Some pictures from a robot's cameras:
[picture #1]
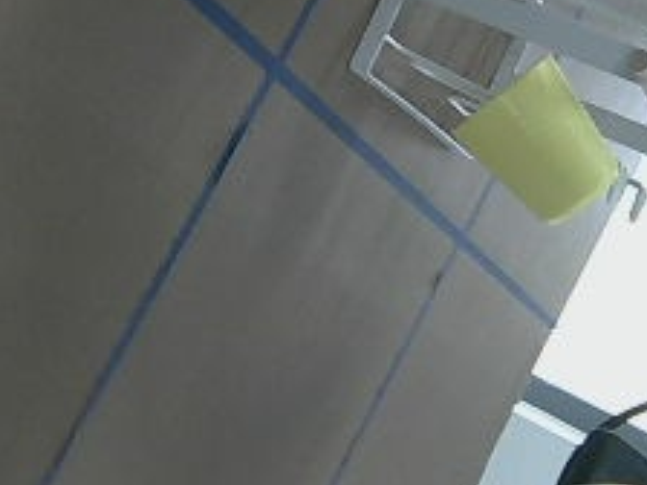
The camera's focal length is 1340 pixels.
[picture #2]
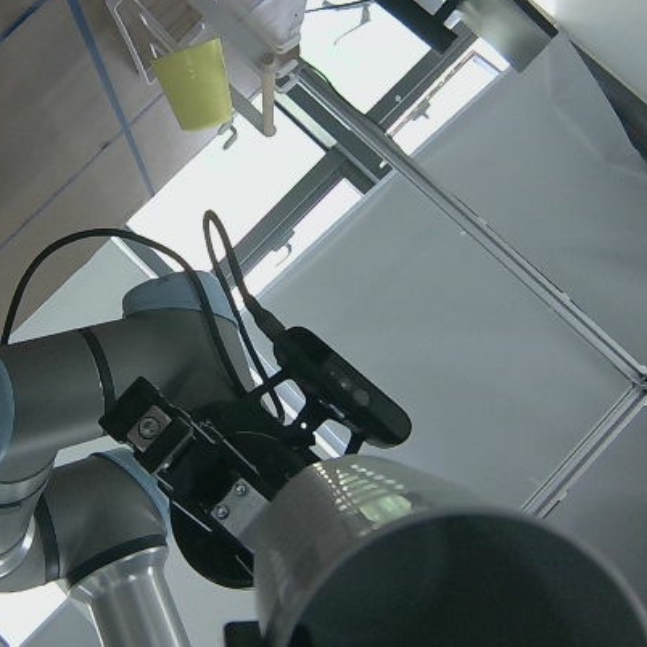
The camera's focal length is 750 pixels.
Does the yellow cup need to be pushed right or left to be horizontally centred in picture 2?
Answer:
right
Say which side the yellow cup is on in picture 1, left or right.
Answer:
right
